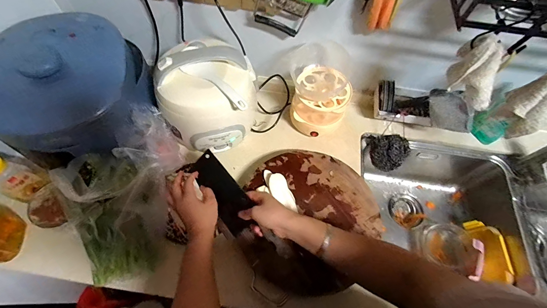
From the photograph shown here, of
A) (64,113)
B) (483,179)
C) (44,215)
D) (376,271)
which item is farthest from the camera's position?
(483,179)

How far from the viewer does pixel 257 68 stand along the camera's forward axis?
2.548 feet

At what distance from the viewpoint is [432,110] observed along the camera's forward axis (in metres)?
0.640

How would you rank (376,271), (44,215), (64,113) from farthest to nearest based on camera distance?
(44,215) > (64,113) > (376,271)

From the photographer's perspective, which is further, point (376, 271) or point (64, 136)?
point (64, 136)

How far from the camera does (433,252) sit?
778mm

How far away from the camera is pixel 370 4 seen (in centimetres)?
54.5

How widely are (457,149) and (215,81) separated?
2.223 ft

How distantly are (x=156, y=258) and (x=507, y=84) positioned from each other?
0.945 meters

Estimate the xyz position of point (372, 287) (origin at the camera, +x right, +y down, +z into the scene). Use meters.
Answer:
(0.156, 0.209, 0.429)

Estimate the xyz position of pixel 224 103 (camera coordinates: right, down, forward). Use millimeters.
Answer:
(-101, -106, 570)

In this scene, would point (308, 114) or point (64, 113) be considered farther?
point (308, 114)

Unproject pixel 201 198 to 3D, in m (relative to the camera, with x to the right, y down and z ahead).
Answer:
(-0.148, 0.092, 0.564)

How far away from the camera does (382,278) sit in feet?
1.356

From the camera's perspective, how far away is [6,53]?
507 millimetres

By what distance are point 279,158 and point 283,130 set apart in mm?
110

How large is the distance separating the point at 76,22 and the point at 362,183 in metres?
0.719

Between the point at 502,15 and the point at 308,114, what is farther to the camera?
the point at 308,114

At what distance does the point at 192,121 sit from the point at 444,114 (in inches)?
22.36

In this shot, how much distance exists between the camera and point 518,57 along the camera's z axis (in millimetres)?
628

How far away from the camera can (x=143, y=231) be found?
54.4 cm

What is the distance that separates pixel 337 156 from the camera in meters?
0.731

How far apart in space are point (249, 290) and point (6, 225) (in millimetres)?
527
